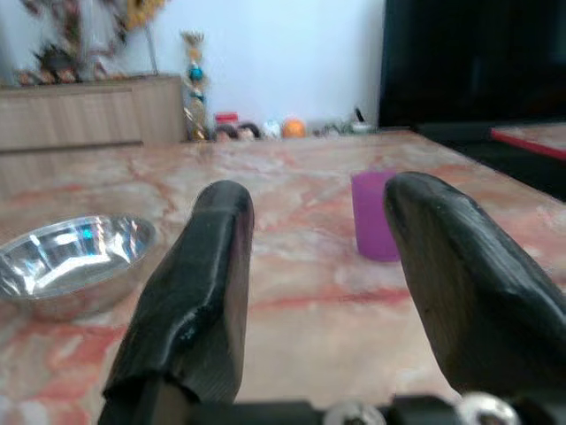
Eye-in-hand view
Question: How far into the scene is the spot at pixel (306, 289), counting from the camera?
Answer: 33.3 cm

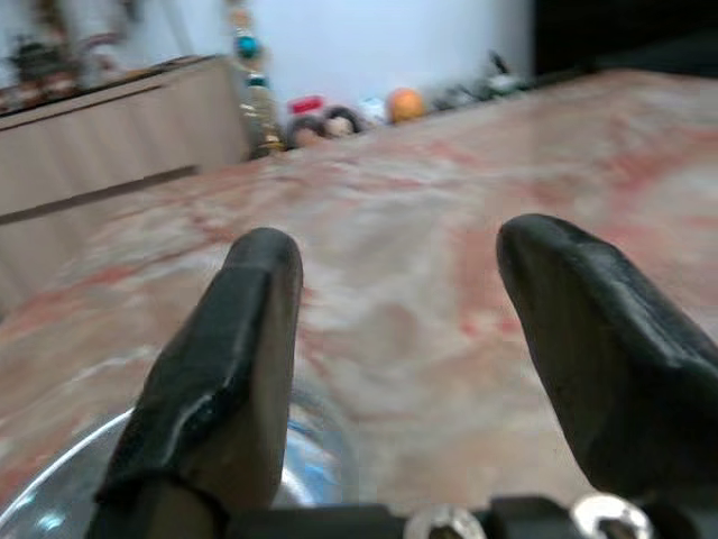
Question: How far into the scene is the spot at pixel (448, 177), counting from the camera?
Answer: 50.8 cm

